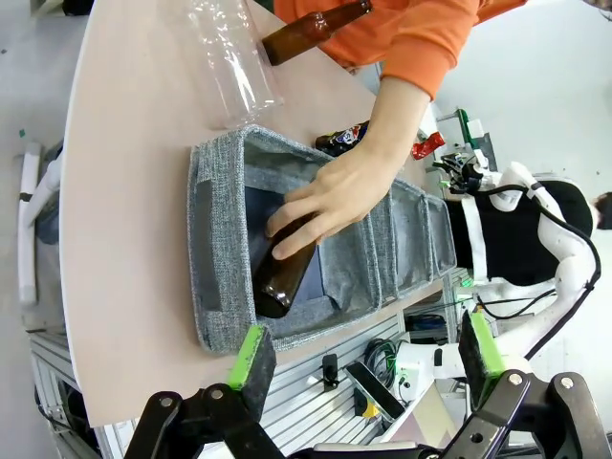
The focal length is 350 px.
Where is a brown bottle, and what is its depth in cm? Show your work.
Position in the image: (277, 279)
Opposite edges: (265, 256), (305, 273)
Span in the image = sqrt((305 - 265)**2 + (273 - 256)**2) = 43 px
True span ~ 5.2 cm
Depth = focal length * true span / span in the image = 350 * 5.2 / 43 = 42.3 cm
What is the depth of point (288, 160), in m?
0.436
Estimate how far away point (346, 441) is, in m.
0.770
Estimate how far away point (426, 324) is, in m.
2.384
